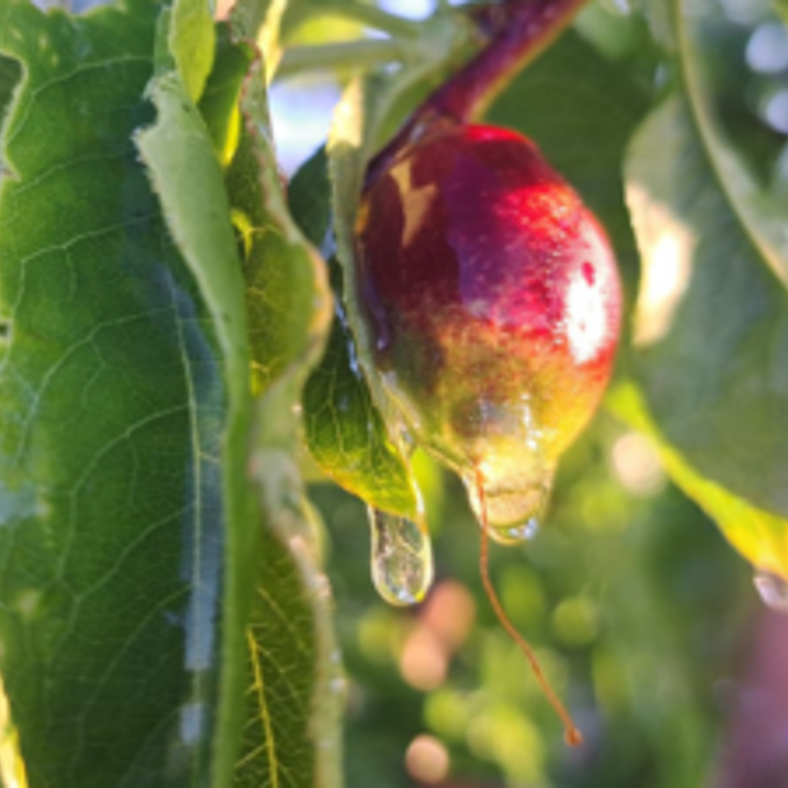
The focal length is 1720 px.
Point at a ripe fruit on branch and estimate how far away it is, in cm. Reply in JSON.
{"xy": [488, 309], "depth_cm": 8.7}
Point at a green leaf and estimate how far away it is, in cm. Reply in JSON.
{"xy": [344, 386], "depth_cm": 8.2}
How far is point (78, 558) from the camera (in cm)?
7.0
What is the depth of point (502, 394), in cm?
8.6
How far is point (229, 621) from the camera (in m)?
0.07
